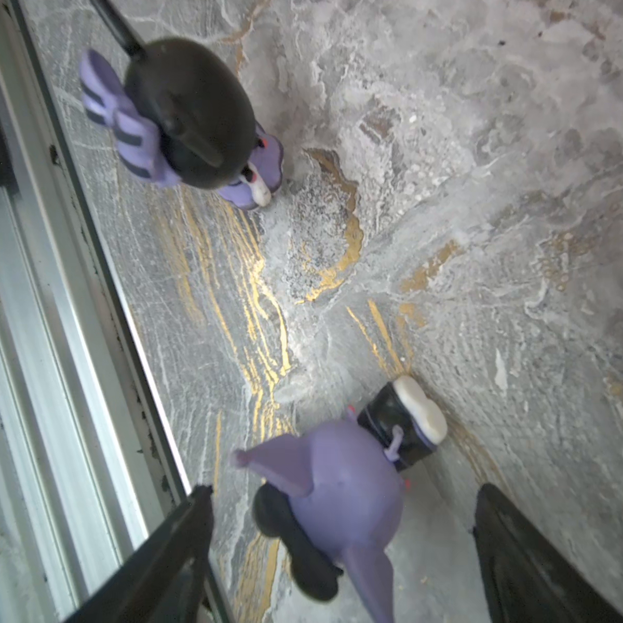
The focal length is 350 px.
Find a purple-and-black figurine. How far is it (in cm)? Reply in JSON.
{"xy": [179, 113], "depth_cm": 8.3}
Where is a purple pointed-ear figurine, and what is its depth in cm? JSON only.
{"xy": [328, 502], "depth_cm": 8.6}
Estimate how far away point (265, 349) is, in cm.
13.2
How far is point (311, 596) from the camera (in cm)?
8.8
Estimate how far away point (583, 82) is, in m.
0.11
